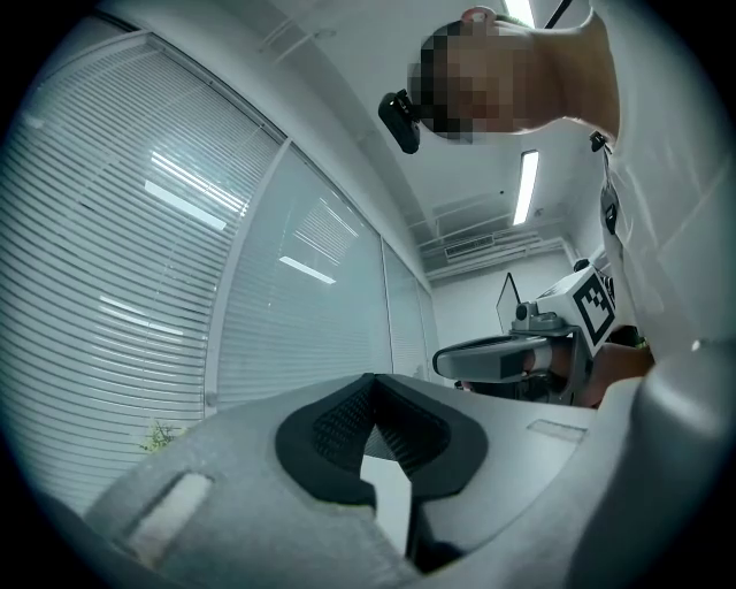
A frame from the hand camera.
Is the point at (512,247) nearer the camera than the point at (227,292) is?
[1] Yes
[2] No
2
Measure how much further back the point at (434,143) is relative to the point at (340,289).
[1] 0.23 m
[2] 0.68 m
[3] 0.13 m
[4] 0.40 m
2
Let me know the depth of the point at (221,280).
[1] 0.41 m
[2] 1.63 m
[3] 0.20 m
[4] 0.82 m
1
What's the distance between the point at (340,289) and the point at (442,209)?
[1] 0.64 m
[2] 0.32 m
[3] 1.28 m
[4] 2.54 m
4
